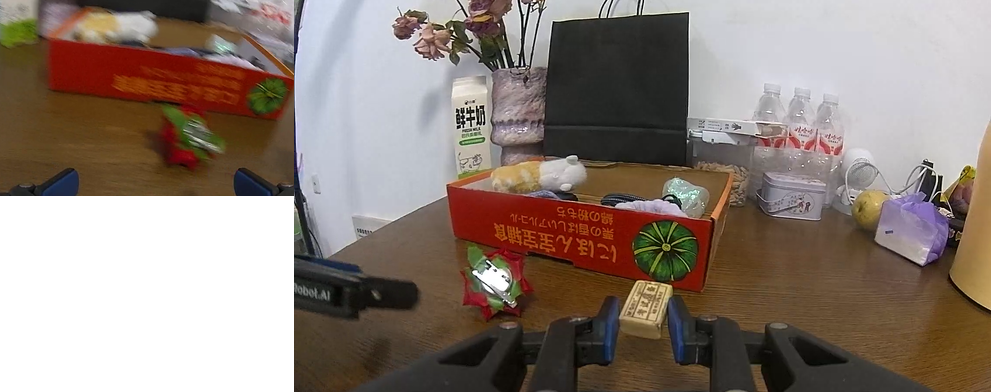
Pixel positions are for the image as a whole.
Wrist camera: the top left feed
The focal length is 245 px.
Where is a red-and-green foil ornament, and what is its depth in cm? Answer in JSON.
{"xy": [188, 136], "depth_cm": 20.7}
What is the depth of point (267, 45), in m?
0.551
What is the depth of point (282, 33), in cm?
63.1
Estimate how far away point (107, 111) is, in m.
0.280
